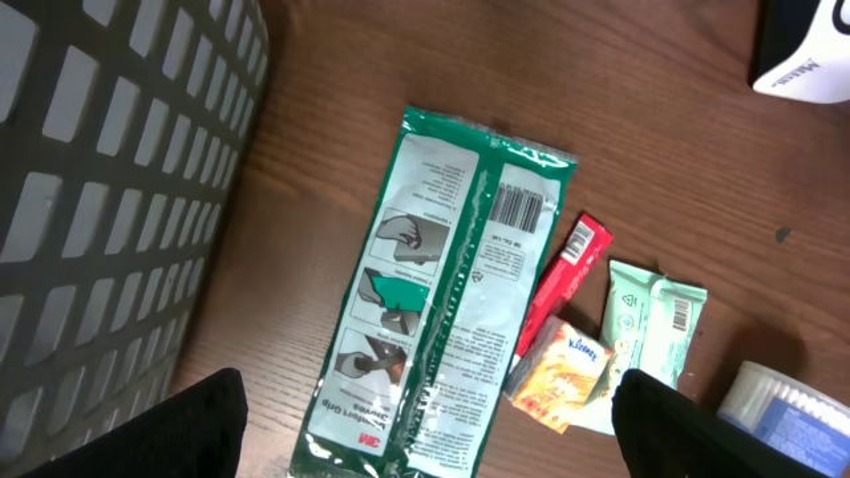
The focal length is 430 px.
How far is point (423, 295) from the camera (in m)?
0.320
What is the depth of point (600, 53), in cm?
35.5
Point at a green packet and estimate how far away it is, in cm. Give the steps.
Location: (470, 201)
Edge pixels: (349, 289), (514, 343)
Size in the image = √((514 - 349)² + (343 - 289)²) = 174 px
Physical size ≈ 13.0 cm
Distance from the camera = focal length · physical size / size in the image = 430 · 13.0 / 174 = 32.1 cm
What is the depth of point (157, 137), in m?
0.172
